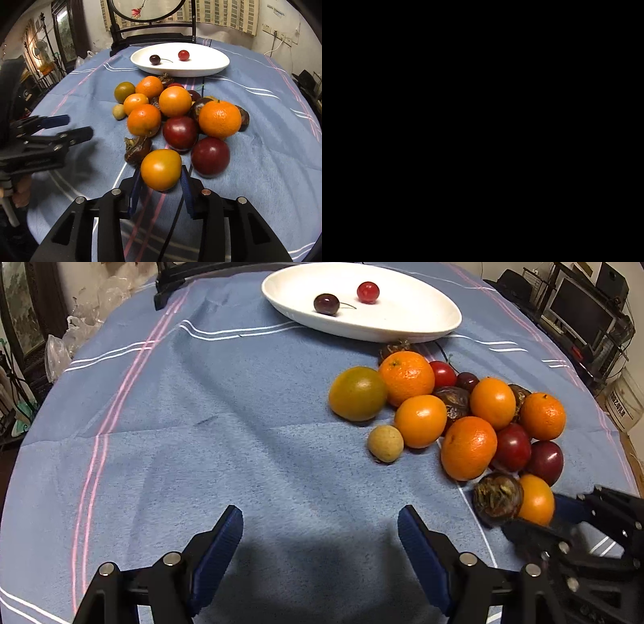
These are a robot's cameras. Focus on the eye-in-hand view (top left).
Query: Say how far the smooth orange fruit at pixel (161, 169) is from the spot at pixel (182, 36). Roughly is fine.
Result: About 49 cm, straight-line.
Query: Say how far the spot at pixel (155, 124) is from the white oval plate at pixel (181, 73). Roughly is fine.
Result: About 13 cm, straight-line.
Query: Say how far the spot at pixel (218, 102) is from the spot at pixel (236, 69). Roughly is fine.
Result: About 26 cm, straight-line.
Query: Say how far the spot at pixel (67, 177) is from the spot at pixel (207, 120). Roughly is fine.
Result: About 19 cm, straight-line.
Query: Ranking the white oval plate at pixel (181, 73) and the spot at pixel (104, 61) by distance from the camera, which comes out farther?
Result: Probably the spot at pixel (104, 61).
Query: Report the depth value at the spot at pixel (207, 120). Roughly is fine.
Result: The depth is 11 cm.
